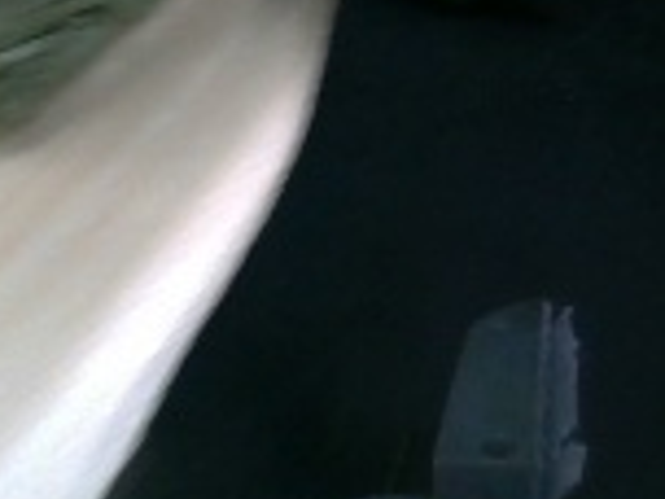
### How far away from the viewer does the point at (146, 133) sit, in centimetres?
16 cm.

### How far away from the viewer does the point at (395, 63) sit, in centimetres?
17 cm.

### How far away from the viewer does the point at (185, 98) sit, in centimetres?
16 cm.

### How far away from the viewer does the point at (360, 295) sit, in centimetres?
13 cm.

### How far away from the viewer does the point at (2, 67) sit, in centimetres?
15 cm.

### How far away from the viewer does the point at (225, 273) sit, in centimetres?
14 cm.

